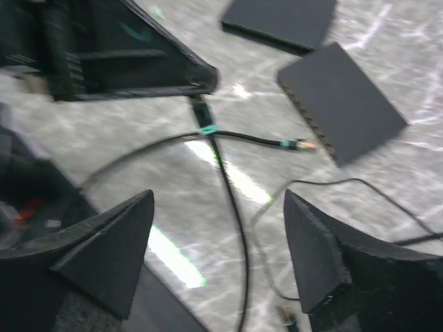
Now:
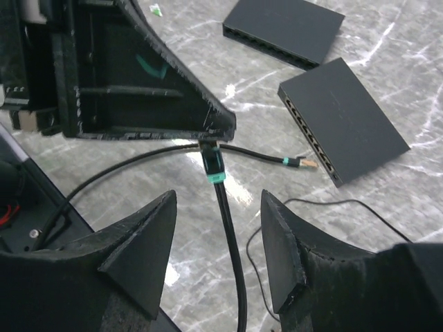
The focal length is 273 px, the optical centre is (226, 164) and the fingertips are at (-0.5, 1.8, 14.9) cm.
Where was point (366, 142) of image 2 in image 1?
[365, 121]
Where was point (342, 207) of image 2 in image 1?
[344, 186]
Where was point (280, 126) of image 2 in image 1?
[279, 112]
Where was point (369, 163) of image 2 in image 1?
[369, 142]
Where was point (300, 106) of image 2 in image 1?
[297, 91]
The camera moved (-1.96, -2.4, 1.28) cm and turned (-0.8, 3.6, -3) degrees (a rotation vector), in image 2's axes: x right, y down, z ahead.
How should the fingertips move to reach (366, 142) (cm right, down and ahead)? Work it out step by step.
Match in image 1: (365, 121)
Lens distortion: small
With the camera's turn undone = (365, 121) rotated by (0.8, -3.6, 3) degrees = (346, 125)
Shift in x = 346 - 366 = -20 px
Pixels from centre = 346 - 226 = 120 px
Depth = (focal length * move right - pixels from centre * move ahead) / shift = (273 * (-1.96) - 120 * 1.28) / (-20) = (-535.08 - 153.6) / (-20) = -688.68 / (-20) = 34.4 cm
Right of the camera ≈ 17.7 cm
Down from the camera ≈ -2.9 cm
From the fingertips = (right, down, depth) - fingertips = (17.7, -2.9, 34.4) - (-0.5, 1.8, 14.9) = (18.2, -4.7, 19.5) cm
Between the fingers? no
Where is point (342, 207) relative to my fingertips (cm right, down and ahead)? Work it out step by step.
Match in image 1: (344, 186)
Lens distortion: small
With the camera's turn undone = (344, 186) rotated by (0.8, -3.6, 3) degrees = (323, 187)
Shift in y = 187 - 207 = -20 px
Pixels from centre = 187 - 164 = 23 px
Depth = (focal length * move down - pixels from centre * move ahead) / shift = (273 * (-2.4) - 23 * 1.28) / (-20) = (-655.2 - 29.44) / (-20) = -684.64 / (-20) = 34.2 cm
Right of the camera ≈ 14.7 cm
Down from the camera ≈ 5.5 cm
From the fingertips = (right, down, depth) - fingertips = (14.7, 5.5, 34.2) - (-0.5, 1.8, 14.9) = (15.2, 3.7, 19.3) cm
Between the fingers? no
